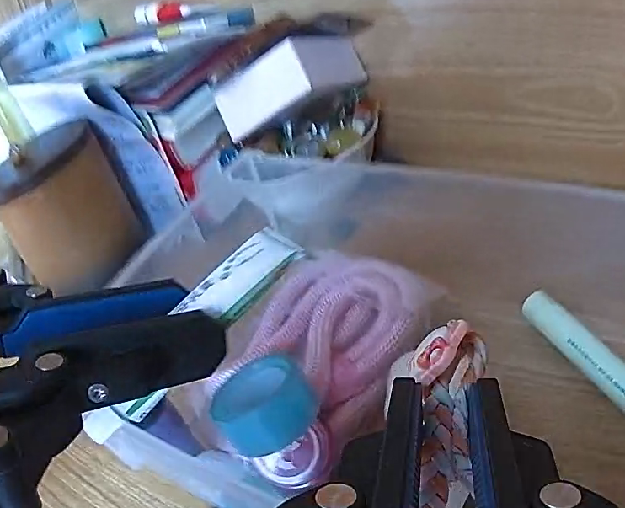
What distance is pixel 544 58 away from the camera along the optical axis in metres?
0.273

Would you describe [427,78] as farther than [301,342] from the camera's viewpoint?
Yes

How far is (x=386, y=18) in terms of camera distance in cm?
31.1

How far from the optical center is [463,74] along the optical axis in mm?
309

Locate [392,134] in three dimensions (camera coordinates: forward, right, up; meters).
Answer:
(0.365, 0.056, 0.086)

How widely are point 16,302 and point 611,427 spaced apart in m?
0.222

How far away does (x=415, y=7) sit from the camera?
0.296 metres

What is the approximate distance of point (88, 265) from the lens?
12.74 inches

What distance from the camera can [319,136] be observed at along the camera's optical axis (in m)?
0.319

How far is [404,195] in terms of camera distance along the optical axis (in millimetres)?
240

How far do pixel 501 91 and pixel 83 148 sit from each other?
0.872ft

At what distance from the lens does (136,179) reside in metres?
0.364

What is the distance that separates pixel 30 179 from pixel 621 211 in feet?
1.024

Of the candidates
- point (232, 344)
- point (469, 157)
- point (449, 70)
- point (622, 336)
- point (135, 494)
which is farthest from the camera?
point (469, 157)

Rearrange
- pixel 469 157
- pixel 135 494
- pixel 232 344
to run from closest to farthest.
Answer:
pixel 135 494 < pixel 232 344 < pixel 469 157

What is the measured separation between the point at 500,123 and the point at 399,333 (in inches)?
6.72

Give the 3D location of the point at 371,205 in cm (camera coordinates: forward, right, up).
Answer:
(25.8, 2.9, 2.4)

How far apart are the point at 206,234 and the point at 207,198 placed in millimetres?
18

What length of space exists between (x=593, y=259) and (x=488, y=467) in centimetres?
15.9

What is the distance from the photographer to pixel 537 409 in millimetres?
201

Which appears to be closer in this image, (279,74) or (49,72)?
(279,74)

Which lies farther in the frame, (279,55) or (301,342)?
(279,55)

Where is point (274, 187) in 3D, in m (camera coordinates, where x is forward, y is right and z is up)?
(0.295, -0.022, 0.037)
